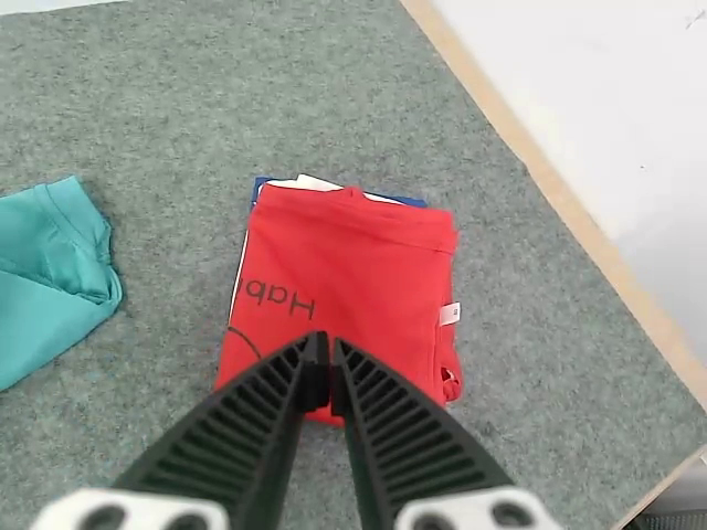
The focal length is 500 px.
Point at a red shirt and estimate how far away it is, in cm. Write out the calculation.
Pixel: (345, 287)
Edge pixels: (235, 278), (451, 296)
Apparent size = sqrt((451 - 235)^2 + (296 - 278)^2) = 217 px
True size ≈ 15.2 cm
Distance = focal length * true size / apparent size = 500 * 15.2 / 217 = 35.0 cm
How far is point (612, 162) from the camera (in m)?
0.486
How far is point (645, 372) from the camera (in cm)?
44.1
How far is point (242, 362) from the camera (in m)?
0.319
